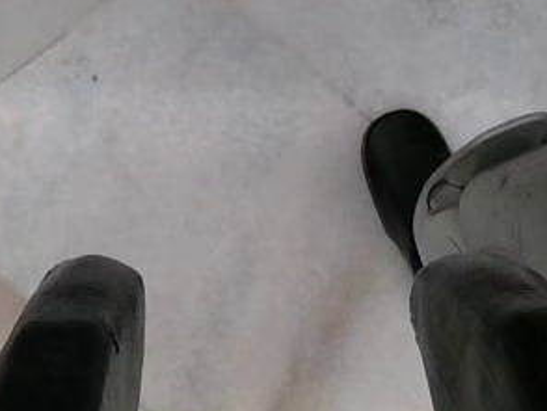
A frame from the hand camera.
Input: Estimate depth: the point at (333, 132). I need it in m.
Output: Approx. 0.618 m
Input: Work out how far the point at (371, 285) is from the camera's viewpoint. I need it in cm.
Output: Approx. 62.5 cm
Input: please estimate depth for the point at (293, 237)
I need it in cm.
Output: Approx. 62.7 cm
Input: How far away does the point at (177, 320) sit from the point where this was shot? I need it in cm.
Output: Approx. 63.9 cm
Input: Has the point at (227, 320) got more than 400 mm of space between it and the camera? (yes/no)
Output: Yes
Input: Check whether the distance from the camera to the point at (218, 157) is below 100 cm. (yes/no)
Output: Yes
